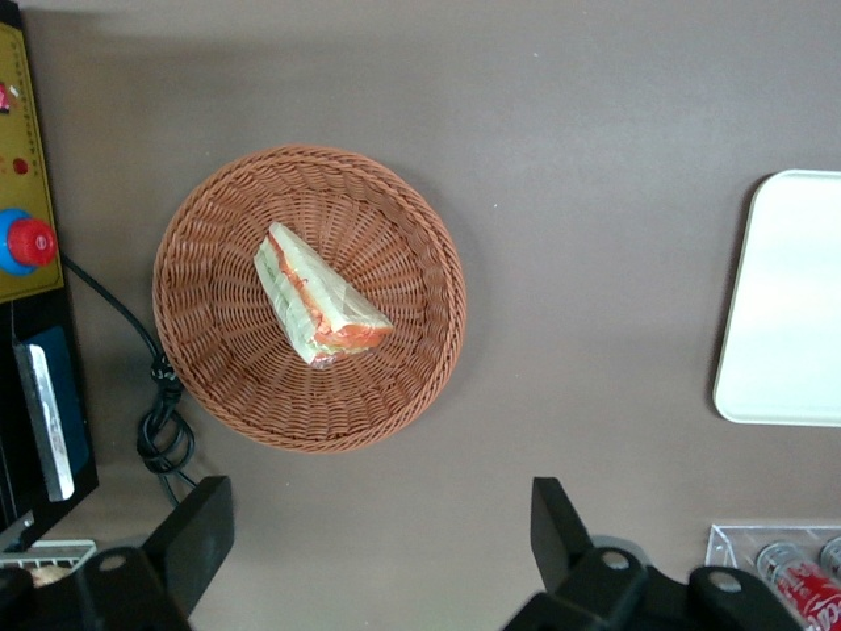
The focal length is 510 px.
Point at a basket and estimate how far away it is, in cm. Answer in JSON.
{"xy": [393, 393], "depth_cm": 52.2}
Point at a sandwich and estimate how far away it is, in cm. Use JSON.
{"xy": [319, 297], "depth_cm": 41.8}
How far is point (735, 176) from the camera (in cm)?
49.9
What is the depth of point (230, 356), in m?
0.530
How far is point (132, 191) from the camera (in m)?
0.502
